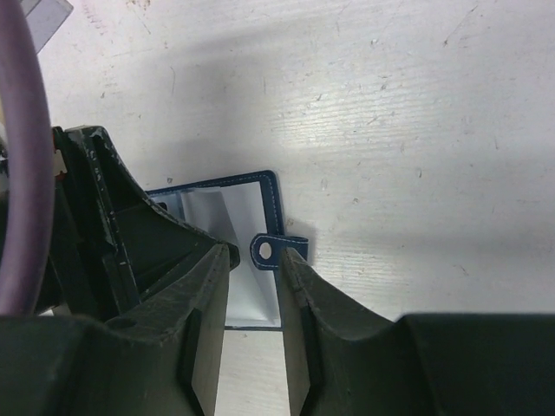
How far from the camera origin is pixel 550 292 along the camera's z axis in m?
0.20

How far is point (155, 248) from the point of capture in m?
0.18

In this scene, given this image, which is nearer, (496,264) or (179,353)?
(179,353)

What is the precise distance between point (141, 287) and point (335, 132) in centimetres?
13.7

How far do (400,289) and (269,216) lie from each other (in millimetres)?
90

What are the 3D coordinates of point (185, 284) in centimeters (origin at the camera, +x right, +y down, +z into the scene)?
(-2.4, 2.0, 9.8)

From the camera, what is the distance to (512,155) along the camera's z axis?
194 mm

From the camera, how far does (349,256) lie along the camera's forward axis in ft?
0.76

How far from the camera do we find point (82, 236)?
5.98 inches

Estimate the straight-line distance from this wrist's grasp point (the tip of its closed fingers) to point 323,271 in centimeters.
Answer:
9.9

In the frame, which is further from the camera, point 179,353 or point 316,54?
point 316,54

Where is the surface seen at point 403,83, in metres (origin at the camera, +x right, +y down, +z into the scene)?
(0.068, -0.068, 0.207)

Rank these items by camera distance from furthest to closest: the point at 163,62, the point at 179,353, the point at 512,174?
the point at 163,62, the point at 512,174, the point at 179,353

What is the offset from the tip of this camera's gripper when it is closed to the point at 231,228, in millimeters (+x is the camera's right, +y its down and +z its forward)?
(-21, -4, 106)

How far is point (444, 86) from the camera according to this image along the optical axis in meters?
0.20

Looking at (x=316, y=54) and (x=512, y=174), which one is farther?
(x=316, y=54)

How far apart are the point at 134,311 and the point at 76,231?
0.286 ft

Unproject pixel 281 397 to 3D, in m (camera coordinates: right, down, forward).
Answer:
(0.002, 0.131, 0.261)

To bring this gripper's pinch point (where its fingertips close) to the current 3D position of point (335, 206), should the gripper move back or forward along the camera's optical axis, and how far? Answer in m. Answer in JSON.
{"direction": "forward", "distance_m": 0.080}

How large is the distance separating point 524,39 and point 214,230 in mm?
204

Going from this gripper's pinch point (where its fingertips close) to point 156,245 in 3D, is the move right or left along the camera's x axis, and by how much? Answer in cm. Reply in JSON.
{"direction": "left", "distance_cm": 5.0}

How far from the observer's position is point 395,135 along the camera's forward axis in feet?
0.69

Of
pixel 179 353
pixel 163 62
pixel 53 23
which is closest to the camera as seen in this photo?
pixel 179 353

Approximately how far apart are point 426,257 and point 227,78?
163mm

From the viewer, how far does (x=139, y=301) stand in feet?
0.53

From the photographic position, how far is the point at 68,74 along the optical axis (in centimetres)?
28.8

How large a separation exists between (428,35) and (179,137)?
0.541 ft
